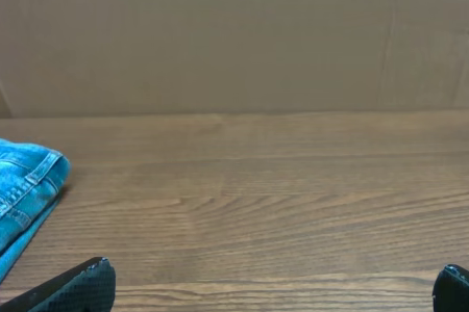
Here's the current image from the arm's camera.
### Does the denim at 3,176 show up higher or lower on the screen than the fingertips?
The denim at 3,176 is higher in the image.

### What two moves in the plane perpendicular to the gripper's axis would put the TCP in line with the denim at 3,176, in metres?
It's 0.278 m to the left and 0.094 m down in the gripper's frame.

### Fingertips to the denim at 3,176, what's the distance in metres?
It measures 0.370 m.

